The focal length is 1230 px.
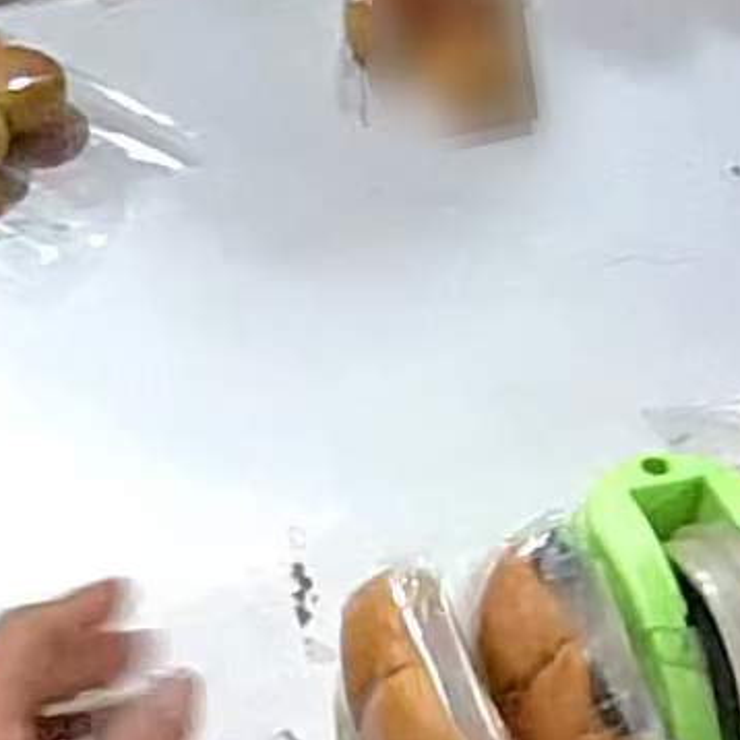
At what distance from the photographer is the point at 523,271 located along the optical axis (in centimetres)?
69.0

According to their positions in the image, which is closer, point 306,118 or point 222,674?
point 222,674

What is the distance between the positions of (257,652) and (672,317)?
29.9cm

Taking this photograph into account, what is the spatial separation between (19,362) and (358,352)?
173mm

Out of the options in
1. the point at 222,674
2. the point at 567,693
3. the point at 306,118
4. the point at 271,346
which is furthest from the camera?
the point at 306,118

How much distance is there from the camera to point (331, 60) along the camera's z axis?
2.459 feet

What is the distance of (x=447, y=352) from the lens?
654 millimetres

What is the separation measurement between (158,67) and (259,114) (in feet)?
0.23

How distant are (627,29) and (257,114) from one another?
27.6 centimetres

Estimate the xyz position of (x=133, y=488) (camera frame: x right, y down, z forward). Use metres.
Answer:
(-0.112, 0.056, 0.586)

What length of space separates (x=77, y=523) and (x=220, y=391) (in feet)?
0.32

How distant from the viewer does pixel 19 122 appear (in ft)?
2.23

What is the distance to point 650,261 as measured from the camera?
69.8 cm

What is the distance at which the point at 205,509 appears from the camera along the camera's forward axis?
1.903ft

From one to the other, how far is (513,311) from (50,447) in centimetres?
25.6

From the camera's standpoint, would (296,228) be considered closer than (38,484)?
No

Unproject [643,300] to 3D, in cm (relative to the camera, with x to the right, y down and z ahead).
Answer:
(15.2, -3.9, 68.1)

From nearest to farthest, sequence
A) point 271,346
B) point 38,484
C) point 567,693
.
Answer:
point 567,693
point 38,484
point 271,346

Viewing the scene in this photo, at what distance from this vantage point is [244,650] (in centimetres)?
52.7

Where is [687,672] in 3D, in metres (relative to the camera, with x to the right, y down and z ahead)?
(0.109, 0.103, 0.429)

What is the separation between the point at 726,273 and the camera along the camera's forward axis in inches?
27.34

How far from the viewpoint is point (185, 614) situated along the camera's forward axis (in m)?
0.54

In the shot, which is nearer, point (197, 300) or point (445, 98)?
point (197, 300)
